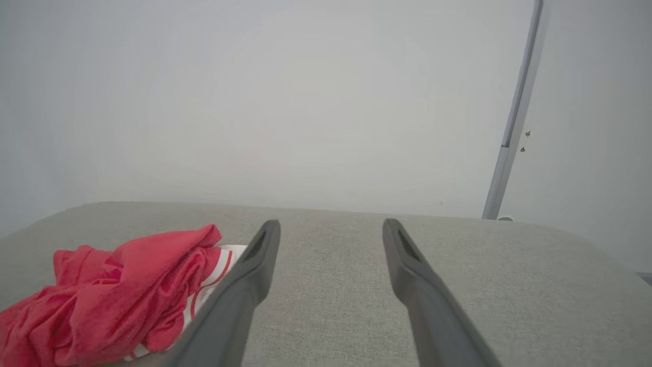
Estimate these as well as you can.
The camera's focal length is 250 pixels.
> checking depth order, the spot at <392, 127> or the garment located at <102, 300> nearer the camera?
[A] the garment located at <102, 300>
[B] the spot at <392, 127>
[A]
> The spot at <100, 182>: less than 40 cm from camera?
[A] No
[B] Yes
[A]
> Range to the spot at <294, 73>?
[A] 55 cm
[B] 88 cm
[A]
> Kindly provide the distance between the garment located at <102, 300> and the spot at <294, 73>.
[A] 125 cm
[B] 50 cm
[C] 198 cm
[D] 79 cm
[B]
